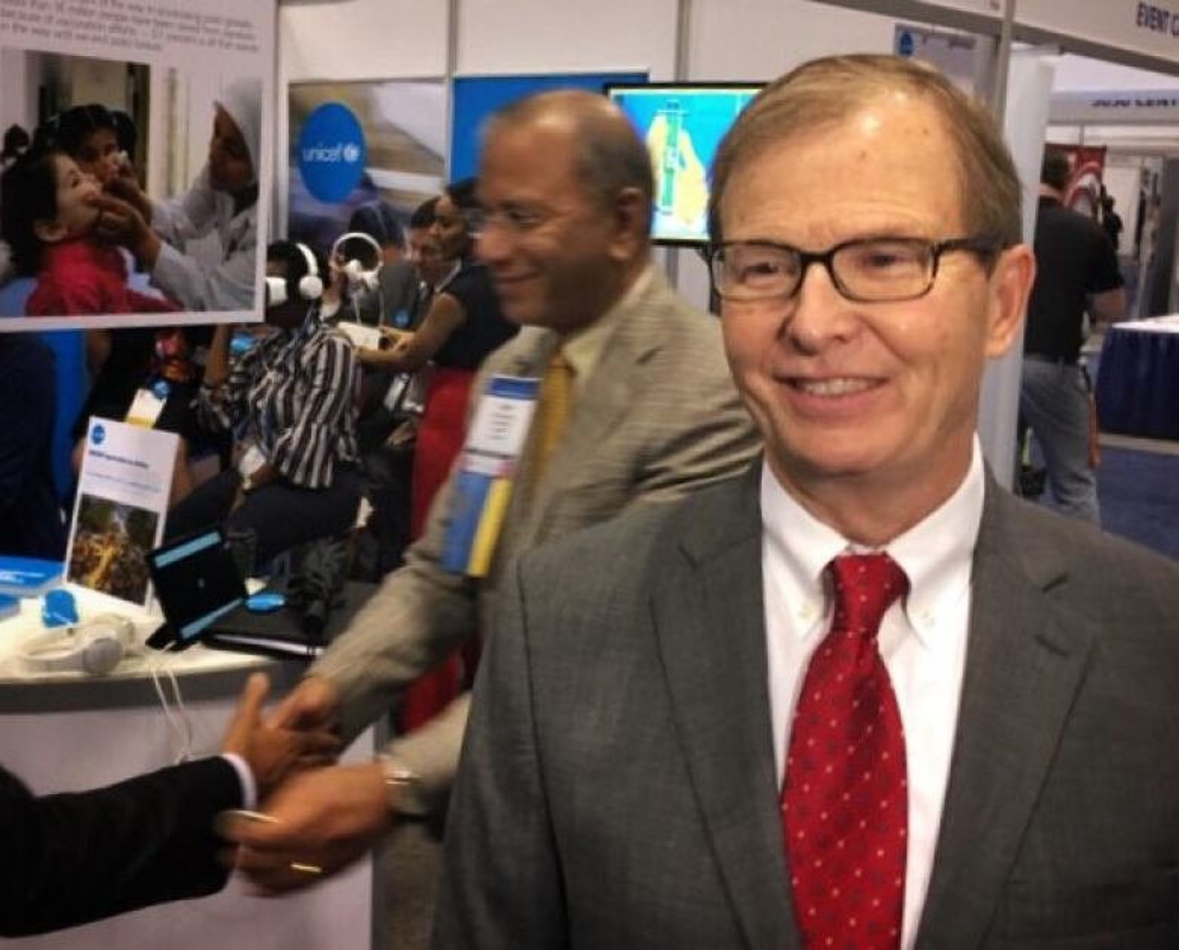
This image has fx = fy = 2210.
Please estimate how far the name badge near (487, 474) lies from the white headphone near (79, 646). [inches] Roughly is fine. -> roughly 34 in
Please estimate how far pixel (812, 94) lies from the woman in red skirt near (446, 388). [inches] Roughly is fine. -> roughly 125 in
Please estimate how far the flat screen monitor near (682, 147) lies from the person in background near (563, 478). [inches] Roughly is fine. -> roughly 99 in
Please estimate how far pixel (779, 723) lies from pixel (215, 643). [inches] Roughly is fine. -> roughly 57 in
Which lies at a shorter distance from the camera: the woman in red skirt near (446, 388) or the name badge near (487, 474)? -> the name badge
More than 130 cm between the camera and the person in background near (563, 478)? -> yes
